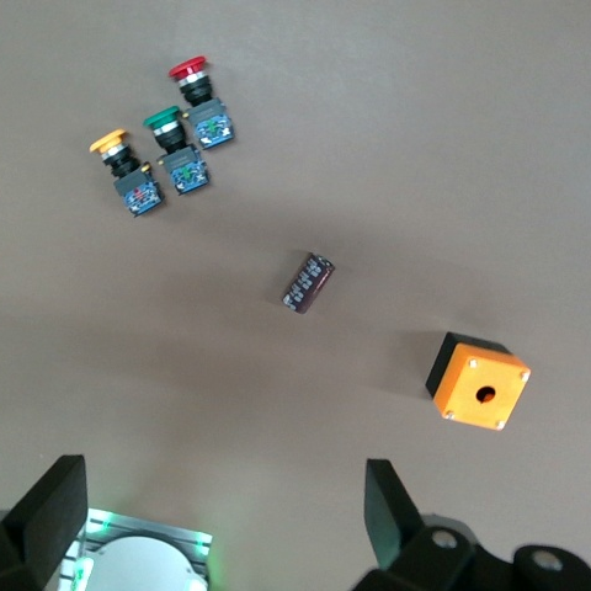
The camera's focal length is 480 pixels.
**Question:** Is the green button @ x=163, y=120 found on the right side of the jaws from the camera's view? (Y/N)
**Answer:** N

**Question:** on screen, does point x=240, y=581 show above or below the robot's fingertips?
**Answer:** below

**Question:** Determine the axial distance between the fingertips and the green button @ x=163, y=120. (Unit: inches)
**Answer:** 12.0

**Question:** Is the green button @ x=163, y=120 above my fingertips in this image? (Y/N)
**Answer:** Y

